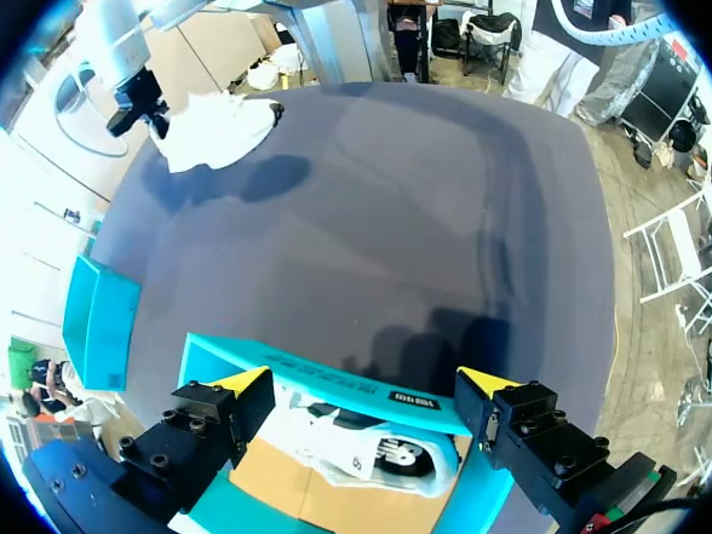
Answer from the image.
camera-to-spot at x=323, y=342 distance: 35 centimetres
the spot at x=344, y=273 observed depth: 38 centimetres
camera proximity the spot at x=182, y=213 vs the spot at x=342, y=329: the spot at x=342, y=329
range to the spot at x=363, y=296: 36 centimetres
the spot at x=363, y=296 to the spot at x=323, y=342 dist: 9 centimetres
